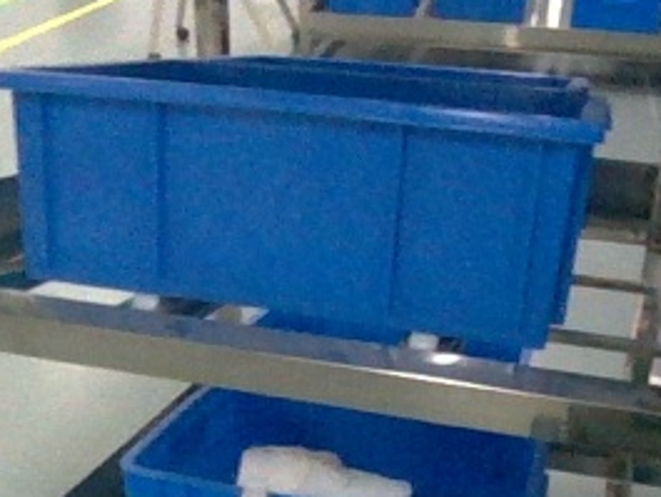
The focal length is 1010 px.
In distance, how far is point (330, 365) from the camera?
73.1 centimetres

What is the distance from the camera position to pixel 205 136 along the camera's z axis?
77.5 cm

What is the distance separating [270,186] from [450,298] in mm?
160

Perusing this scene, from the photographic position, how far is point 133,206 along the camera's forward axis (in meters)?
0.808

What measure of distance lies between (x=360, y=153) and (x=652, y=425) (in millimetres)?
283

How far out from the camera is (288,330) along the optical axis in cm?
85.0

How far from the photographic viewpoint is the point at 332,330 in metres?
0.858

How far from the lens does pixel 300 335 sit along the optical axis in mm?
769

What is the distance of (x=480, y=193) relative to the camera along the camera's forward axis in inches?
28.63

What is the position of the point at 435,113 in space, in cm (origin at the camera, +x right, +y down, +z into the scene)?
(7.3, -9.3, 71.5)

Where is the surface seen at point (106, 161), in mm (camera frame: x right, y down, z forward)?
(-175, -67, 803)

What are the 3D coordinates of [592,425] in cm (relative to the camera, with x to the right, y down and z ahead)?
(18.2, 12.4, 68.8)

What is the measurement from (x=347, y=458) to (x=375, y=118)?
25.40 inches

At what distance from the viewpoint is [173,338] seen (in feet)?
2.512

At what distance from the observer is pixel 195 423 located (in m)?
1.195

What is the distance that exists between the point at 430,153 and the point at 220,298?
0.208 metres
